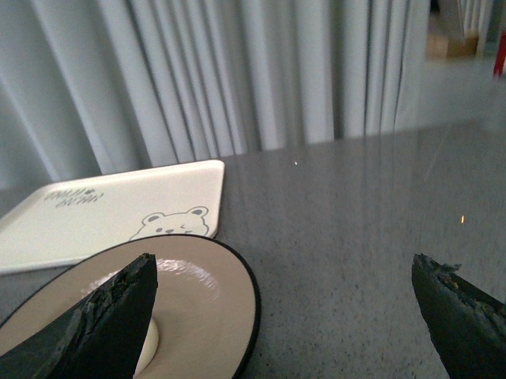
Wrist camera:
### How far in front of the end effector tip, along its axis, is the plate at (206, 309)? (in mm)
114 mm.

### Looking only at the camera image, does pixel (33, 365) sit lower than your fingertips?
Yes.

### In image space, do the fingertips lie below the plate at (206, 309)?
No.

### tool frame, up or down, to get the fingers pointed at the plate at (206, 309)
Down.

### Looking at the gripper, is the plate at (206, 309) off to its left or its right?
Left.

